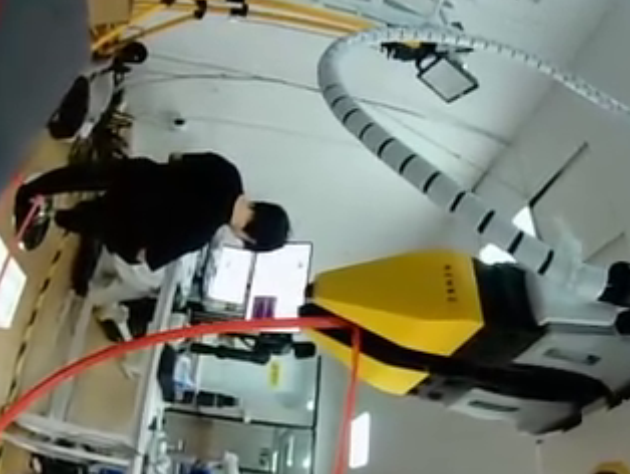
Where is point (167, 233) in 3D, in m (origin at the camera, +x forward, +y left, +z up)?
(1.525, 0.549, 0.028)

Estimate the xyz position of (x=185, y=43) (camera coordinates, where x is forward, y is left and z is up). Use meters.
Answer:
(2.233, 0.747, 1.172)

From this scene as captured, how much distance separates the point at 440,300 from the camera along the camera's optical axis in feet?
0.38

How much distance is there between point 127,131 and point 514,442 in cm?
301.7

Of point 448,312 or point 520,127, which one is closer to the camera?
point 448,312

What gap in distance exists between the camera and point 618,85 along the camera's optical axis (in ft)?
5.56

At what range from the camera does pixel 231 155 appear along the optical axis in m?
3.07

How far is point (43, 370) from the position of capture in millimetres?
1921

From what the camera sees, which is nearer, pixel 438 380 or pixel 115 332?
pixel 438 380

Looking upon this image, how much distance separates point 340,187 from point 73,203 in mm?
1987

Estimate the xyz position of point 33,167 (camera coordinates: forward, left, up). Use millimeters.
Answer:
(1633, 1285, 395)

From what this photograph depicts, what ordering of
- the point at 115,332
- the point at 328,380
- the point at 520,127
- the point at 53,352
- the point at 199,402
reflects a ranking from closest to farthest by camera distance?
the point at 53,352, the point at 520,127, the point at 115,332, the point at 199,402, the point at 328,380

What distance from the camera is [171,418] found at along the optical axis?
5268 mm

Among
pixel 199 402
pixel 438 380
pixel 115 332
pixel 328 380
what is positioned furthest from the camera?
pixel 328 380

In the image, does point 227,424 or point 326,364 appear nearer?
point 227,424

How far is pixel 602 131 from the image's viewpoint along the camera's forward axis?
70.79 inches

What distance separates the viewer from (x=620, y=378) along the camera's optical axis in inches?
4.82

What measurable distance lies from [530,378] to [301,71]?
8.305 feet

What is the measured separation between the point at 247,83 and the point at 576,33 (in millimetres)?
2003

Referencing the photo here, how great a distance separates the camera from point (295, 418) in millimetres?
5630

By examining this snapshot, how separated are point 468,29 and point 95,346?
10.773 ft

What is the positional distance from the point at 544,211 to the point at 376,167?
1.30 m

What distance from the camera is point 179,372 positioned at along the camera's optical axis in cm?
181.3
